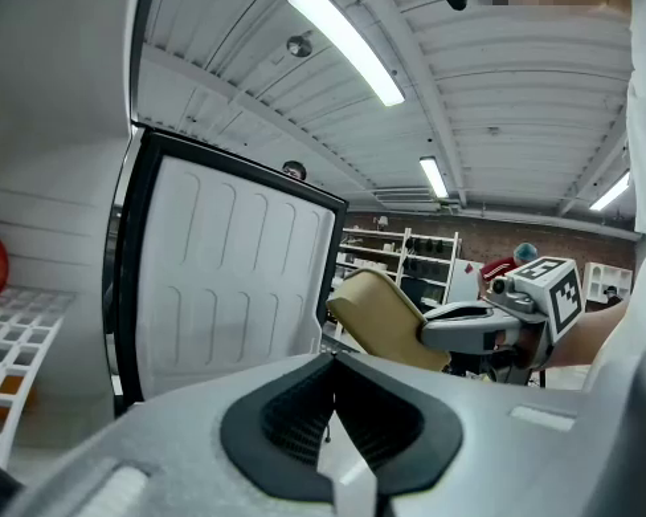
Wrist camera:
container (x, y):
(379, 312)
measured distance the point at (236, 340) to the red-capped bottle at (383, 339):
not in this picture
